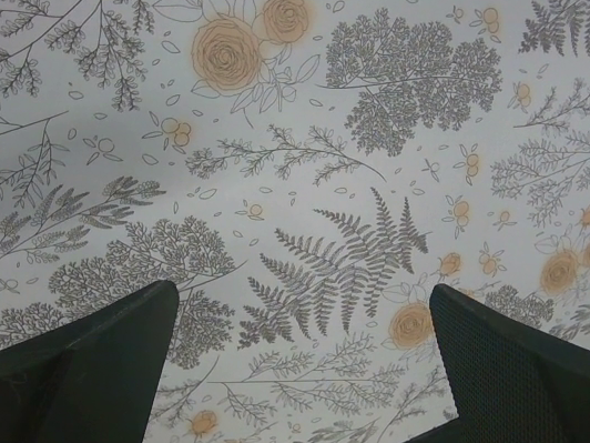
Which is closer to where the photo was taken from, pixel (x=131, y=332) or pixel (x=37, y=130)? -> pixel (x=131, y=332)
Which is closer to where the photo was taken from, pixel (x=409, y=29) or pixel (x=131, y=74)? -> pixel (x=131, y=74)
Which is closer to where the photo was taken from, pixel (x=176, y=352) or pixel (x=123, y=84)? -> pixel (x=123, y=84)
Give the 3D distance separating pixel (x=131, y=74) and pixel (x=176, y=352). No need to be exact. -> 17 cm
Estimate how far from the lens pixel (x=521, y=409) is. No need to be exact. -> 8 cm
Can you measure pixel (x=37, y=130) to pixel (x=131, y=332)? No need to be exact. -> 17 cm
